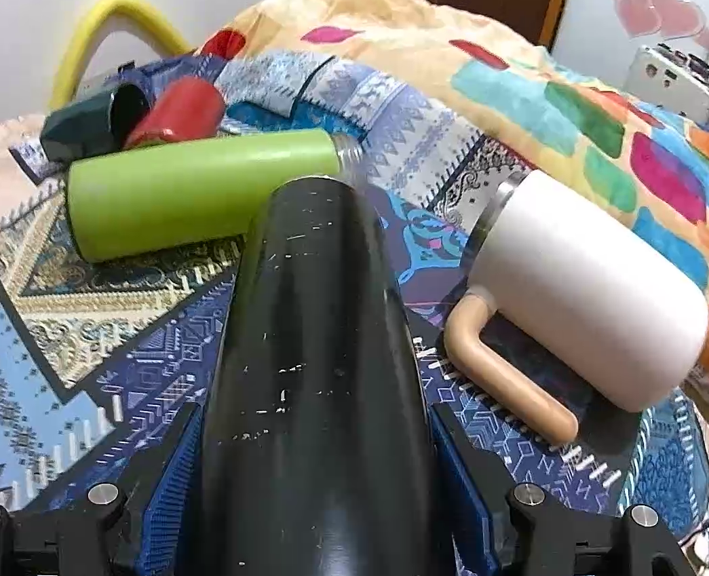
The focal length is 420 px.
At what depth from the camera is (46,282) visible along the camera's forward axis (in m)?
0.218

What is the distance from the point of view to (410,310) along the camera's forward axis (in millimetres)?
243

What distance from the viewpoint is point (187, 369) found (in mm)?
196

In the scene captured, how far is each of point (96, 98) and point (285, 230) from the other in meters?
0.253

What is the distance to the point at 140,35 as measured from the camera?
1103mm

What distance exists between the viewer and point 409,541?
0.068m

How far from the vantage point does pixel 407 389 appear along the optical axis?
0.100 metres

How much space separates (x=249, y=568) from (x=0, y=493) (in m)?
0.171

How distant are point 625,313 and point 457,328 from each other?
9.0cm

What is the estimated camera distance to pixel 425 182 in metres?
0.479

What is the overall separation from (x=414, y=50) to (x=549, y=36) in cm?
159.3

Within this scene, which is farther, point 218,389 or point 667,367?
point 667,367

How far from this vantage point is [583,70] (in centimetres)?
157.0

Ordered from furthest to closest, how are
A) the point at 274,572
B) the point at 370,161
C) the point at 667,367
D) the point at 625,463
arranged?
the point at 370,161
the point at 625,463
the point at 667,367
the point at 274,572

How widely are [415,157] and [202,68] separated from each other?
45.8 centimetres

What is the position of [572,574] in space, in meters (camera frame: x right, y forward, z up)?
(0.039, 0.052, -0.047)

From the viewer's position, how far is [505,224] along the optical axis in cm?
20.0

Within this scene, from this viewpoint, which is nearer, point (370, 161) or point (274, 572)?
point (274, 572)

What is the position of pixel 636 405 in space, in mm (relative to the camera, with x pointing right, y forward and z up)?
(156, 185, -61)

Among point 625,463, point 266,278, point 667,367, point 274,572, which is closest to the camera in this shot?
point 274,572

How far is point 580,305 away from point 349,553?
171 millimetres

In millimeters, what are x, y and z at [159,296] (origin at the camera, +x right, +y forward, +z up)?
(-112, 224, -4)

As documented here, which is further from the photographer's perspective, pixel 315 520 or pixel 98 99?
pixel 98 99
